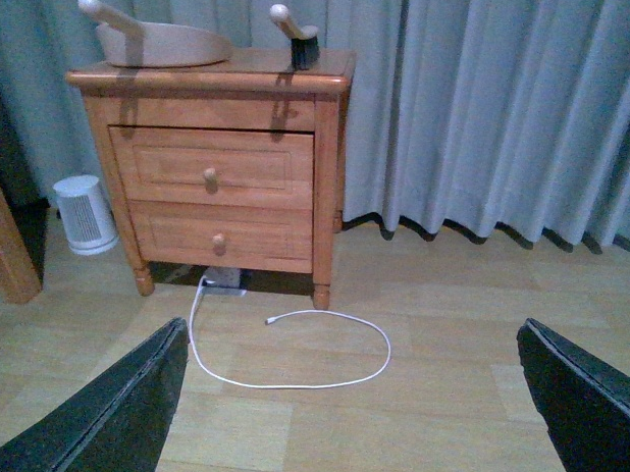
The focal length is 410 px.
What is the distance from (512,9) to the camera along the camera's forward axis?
839 mm

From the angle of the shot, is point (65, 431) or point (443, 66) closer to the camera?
point (65, 431)

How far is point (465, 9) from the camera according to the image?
33.74 inches

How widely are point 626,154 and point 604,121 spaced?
9.8 cm

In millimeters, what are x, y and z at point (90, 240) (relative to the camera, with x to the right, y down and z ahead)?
(-604, 11, 1087)

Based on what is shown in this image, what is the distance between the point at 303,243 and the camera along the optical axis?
818mm

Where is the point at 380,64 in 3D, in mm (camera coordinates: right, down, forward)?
(145, -377, 896)

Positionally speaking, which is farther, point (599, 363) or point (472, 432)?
point (472, 432)

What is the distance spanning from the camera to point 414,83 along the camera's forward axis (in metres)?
0.910

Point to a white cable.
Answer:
(298, 386)

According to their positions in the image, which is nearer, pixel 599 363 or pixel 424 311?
pixel 599 363

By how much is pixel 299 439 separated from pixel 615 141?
2.984 feet

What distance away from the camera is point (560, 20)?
0.829 meters

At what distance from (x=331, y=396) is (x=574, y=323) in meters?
0.594

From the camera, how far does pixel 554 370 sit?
8.6 cm

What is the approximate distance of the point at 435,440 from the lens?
66.4 centimetres

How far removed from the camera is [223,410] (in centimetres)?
69.8

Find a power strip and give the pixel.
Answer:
(226,281)

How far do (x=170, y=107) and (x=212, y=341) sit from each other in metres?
0.462
